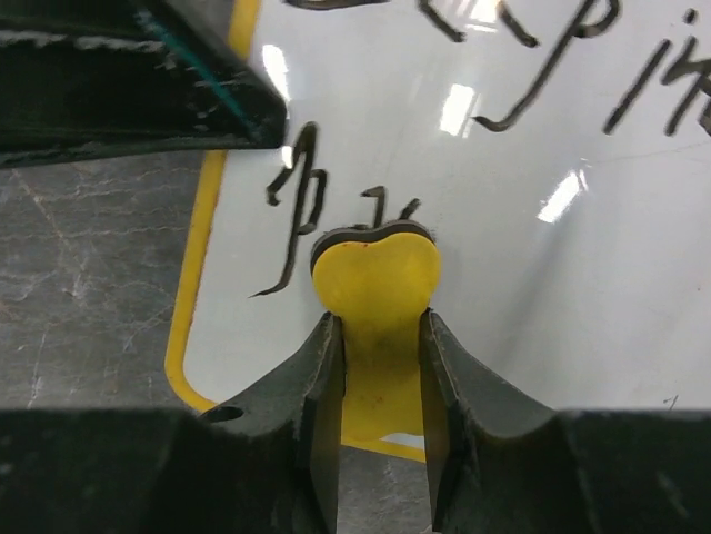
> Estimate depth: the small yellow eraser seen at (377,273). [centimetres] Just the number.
13.4
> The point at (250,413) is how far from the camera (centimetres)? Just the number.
7.6
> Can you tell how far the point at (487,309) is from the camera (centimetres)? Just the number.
15.4
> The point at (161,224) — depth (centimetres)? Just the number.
21.6
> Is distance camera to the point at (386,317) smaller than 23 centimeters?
yes
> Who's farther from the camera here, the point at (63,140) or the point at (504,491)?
point at (63,140)
